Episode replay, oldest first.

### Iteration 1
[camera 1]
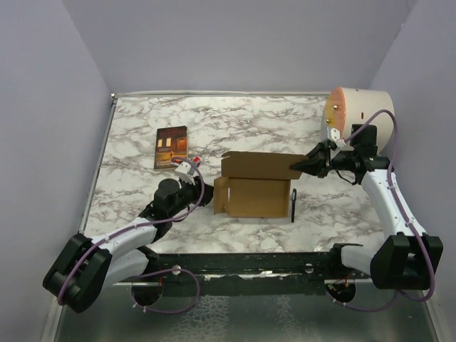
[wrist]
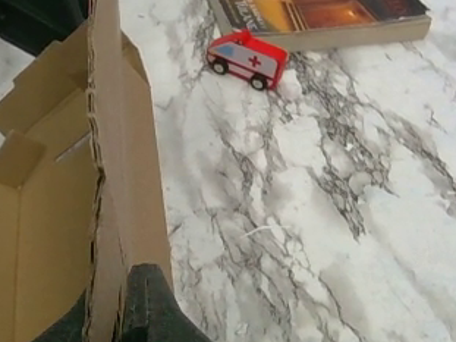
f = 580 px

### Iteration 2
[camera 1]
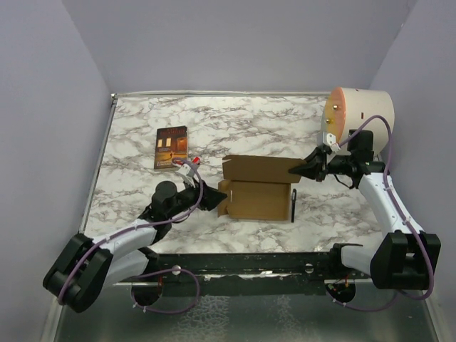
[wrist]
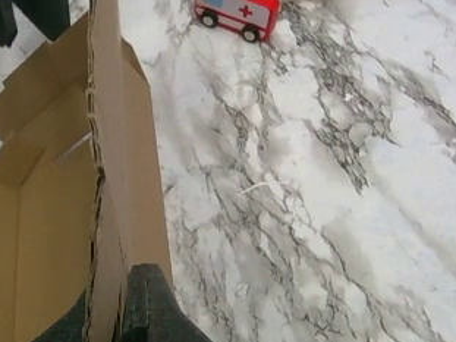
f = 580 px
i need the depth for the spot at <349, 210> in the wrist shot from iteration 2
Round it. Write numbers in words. Forty-two centimetres
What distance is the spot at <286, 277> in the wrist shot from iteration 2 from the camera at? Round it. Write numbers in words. Thirty-eight centimetres
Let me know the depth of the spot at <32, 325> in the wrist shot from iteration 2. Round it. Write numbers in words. Thirty-two centimetres
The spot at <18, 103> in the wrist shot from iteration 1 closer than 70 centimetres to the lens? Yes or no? Yes
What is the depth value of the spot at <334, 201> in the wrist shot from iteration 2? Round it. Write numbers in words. Forty-two centimetres
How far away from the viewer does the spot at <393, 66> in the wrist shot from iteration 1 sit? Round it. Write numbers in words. Fifty-seven centimetres
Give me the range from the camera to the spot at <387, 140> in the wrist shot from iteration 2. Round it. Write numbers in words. Forty-six centimetres
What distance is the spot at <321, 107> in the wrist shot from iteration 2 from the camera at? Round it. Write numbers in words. Forty-seven centimetres
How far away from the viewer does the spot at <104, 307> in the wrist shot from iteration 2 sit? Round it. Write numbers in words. Ten centimetres
